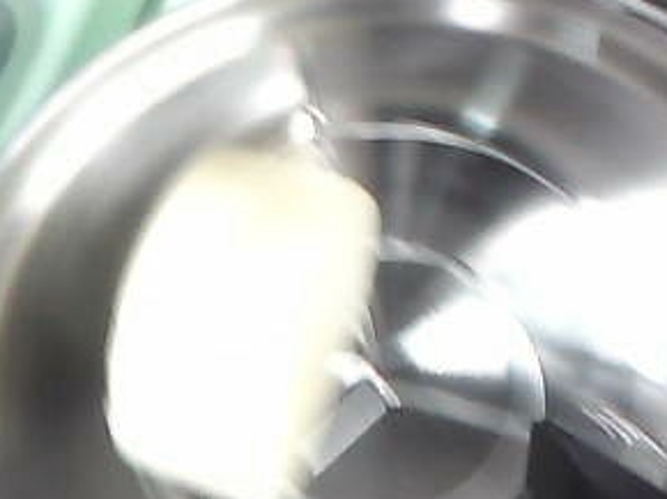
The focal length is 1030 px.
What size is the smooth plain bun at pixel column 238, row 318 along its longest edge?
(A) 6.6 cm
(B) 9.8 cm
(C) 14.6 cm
(A)
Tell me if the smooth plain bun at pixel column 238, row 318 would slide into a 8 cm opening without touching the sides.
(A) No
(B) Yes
(B)
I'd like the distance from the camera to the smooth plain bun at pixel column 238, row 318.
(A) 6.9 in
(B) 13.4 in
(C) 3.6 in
(A)
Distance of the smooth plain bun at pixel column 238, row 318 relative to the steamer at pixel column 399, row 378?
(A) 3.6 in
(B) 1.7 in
(B)
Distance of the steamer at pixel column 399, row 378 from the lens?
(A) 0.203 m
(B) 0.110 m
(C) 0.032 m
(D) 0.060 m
(A)
